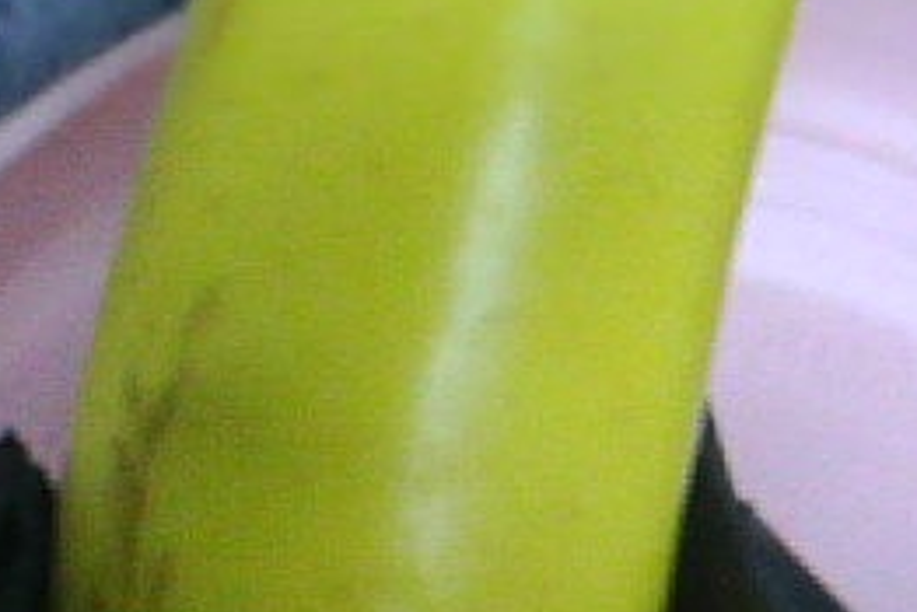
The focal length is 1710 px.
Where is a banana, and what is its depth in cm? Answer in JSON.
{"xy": [418, 295], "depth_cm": 9.4}
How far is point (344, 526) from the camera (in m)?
0.092
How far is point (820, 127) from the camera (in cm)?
17.8
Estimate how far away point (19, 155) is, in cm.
15.2
